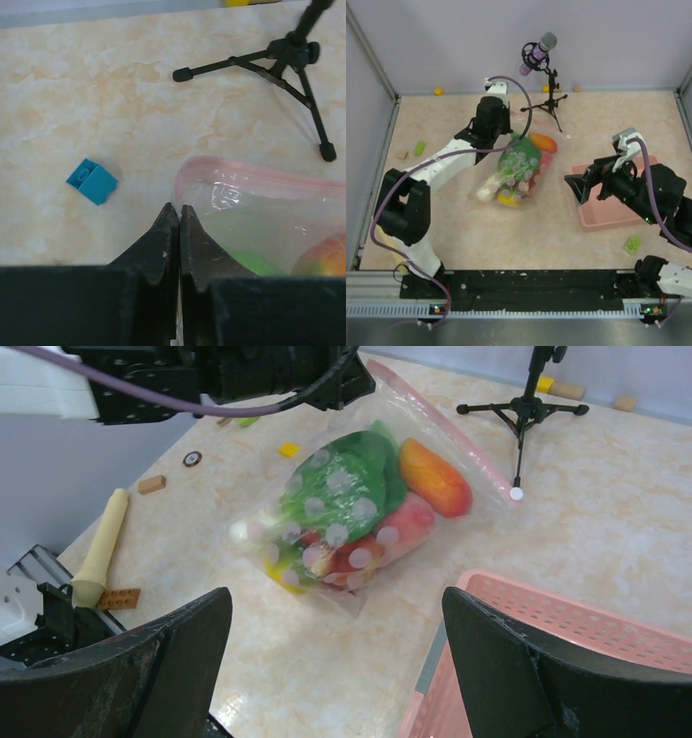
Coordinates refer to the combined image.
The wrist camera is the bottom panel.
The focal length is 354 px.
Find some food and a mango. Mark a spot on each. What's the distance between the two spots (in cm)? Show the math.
Food: at (351, 501), depth ≈ 38.3 cm
Mango: at (436, 477), depth ≈ 40.3 cm
Gap across the image ≈ 10.3 cm
Depth gap = 40.3 - 38.3 = 2.0 cm
Straight-line distance = √(gap across the image² + depth gap²) = √(10.3² + 2.0²) = 10.5 cm
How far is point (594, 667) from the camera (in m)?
0.067
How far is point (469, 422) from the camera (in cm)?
60.2
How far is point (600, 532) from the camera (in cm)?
46.2
